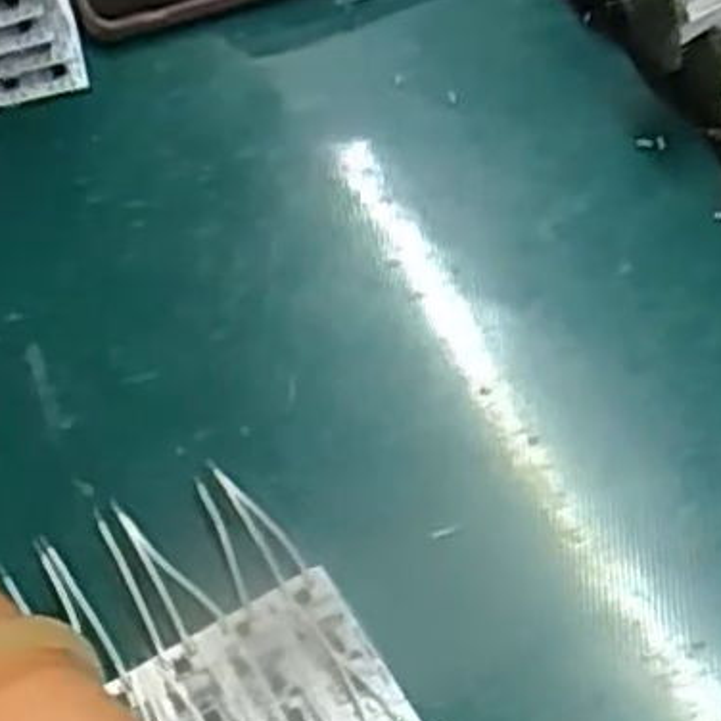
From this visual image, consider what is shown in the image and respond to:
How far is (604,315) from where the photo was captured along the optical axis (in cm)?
38.2

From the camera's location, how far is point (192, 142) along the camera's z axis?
447 mm

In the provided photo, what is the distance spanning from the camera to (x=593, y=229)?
40.3 centimetres

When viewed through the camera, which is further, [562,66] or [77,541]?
[562,66]

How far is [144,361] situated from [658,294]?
0.533 feet

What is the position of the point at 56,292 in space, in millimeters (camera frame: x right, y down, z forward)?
(-98, -21, 410)

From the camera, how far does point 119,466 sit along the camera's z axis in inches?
14.48

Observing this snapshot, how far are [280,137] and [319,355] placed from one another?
0.098m

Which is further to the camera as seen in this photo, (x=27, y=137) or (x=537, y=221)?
(x=27, y=137)

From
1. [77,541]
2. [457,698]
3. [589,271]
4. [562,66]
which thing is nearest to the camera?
[457,698]

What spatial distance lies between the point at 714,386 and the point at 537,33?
0.171 meters

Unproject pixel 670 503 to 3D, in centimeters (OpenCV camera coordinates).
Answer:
(8.8, 4.1, 34.1)

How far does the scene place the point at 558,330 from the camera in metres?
0.381

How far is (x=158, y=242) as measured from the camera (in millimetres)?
419

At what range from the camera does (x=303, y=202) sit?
422 millimetres

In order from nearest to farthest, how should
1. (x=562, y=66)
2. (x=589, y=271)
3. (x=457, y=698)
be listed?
(x=457, y=698) < (x=589, y=271) < (x=562, y=66)

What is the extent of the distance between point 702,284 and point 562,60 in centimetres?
11.6

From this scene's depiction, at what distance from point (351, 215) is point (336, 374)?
0.060 m

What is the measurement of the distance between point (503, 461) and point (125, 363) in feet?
0.403

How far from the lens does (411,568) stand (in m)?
0.341

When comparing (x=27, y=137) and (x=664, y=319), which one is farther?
(x=27, y=137)

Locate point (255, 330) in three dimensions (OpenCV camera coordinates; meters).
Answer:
(-0.033, -0.009, 0.396)

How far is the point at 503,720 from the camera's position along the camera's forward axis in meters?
0.310
